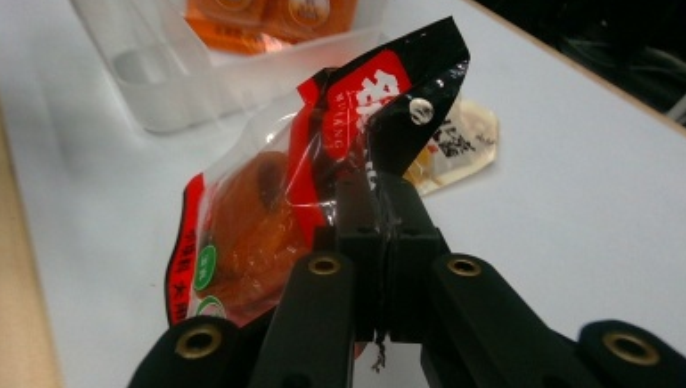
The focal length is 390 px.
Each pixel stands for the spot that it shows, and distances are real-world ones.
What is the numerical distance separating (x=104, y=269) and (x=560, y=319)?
26.9 cm

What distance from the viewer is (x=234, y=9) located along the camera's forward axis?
335 millimetres

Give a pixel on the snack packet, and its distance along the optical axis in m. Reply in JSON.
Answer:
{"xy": [383, 145], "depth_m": 0.113}

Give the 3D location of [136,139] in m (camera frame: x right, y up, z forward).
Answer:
(-0.154, 0.041, 0.283)

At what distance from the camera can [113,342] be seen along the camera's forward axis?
7.69 inches

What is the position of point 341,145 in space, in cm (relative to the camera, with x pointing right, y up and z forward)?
(-0.1, 1.4, 11.3)

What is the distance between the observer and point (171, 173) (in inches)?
10.52

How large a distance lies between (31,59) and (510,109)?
0.43 meters

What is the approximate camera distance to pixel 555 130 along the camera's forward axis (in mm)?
348

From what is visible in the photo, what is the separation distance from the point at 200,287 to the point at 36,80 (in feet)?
0.98

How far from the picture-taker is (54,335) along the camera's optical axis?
7.65 inches

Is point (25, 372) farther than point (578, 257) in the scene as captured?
No

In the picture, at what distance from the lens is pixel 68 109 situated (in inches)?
11.58

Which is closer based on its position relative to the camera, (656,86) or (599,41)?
(656,86)

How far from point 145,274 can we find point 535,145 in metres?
0.31

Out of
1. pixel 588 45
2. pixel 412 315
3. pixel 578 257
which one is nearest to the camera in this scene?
pixel 412 315

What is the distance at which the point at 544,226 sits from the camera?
277 mm

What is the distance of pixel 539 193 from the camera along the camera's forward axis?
0.30 metres
